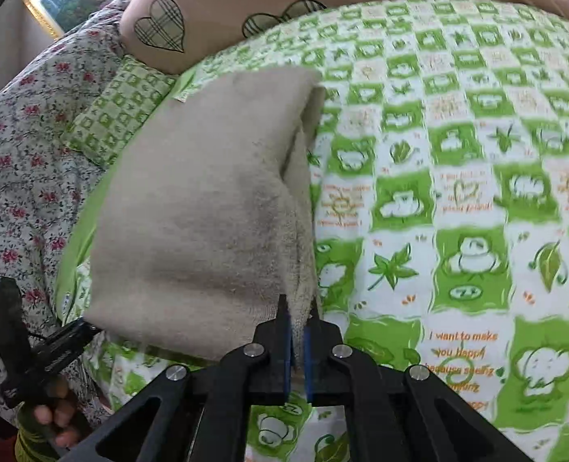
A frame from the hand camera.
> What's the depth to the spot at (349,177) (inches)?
6.9
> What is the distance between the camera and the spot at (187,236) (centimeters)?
15.2
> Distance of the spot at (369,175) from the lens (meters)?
0.167
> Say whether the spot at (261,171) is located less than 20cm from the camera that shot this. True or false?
true
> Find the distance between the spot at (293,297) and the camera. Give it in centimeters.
11.7
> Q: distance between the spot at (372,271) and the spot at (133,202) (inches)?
7.4
